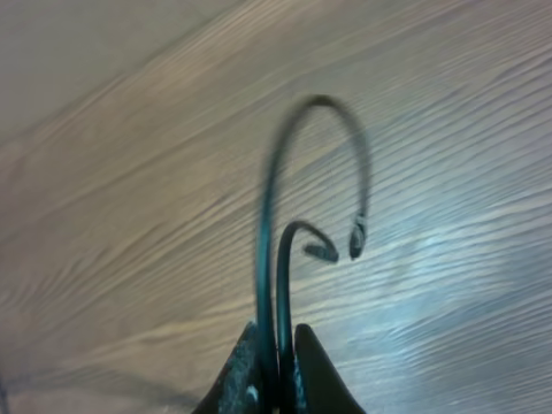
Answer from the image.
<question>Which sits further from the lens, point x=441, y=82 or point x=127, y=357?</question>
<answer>Of point x=127, y=357 and point x=441, y=82, the more distant from the viewpoint is point x=127, y=357.</answer>
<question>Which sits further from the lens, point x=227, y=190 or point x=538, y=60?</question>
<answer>Of point x=538, y=60 and point x=227, y=190, the more distant from the viewpoint is point x=227, y=190.</answer>
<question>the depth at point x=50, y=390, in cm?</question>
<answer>Looking through the camera, point x=50, y=390 is about 46.7 centimetres away.</answer>
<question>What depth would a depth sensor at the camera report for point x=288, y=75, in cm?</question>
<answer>Along the camera's viewing axis, point x=288, y=75 is 44.3 centimetres out.</answer>
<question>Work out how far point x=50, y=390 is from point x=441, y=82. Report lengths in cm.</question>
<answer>The estimated distance from point x=441, y=82 to point x=50, y=390 is 57.6 centimetres.</answer>
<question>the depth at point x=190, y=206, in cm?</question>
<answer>Point x=190, y=206 has a depth from the camera of 45.2 centimetres.</answer>
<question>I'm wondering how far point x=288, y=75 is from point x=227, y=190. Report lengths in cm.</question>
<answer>Going straight from point x=227, y=190 to point x=288, y=75 covers 15.5 centimetres.</answer>
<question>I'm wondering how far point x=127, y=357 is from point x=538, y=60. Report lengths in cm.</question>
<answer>Measured in 3D, the distance from point x=538, y=60 to point x=127, y=357 is 52.8 centimetres.</answer>
